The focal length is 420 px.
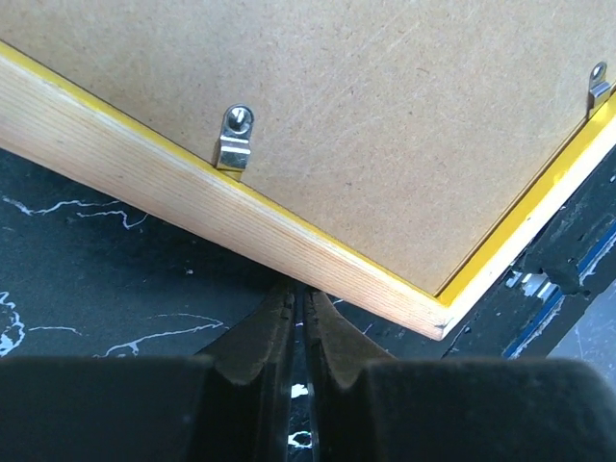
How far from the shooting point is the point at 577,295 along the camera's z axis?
276 mm

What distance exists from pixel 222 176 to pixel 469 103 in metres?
0.081

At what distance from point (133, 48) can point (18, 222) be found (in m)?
0.051

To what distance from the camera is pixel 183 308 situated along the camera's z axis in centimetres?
13.3

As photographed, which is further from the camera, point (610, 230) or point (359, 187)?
point (610, 230)

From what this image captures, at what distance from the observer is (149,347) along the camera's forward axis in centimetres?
13.5

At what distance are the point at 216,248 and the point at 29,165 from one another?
53 millimetres

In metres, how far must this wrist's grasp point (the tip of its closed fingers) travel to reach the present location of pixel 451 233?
0.062

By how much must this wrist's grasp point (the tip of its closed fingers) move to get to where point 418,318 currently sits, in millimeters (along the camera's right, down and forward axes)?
(47, 15, 16)

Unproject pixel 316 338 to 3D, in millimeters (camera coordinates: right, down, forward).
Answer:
(2, 23, 91)

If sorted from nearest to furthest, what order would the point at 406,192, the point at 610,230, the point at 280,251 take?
the point at 280,251 < the point at 406,192 < the point at 610,230

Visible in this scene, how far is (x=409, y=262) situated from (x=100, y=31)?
0.395 feet

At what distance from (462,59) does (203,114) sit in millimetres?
77

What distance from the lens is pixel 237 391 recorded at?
0.042m

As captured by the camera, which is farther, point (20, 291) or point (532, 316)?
point (532, 316)

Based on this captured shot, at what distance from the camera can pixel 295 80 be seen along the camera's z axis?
9.9 centimetres

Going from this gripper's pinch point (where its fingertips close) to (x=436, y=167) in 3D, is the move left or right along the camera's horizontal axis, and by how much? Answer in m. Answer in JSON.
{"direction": "right", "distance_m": 0.046}

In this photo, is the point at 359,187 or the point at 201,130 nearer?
the point at 201,130

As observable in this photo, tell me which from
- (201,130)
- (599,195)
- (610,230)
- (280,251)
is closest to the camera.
(201,130)

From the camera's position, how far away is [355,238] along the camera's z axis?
136mm

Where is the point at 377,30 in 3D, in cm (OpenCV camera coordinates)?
(1.7, -5.0, 10.3)

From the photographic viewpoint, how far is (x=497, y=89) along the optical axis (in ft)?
0.433

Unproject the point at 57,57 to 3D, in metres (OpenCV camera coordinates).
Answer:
(-0.047, -0.033, 0.077)

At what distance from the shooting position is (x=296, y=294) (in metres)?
0.146

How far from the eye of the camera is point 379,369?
36mm

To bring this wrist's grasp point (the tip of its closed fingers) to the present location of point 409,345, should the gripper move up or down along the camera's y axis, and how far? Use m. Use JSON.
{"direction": "down", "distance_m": 0.038}

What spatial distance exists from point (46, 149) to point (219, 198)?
0.119 feet
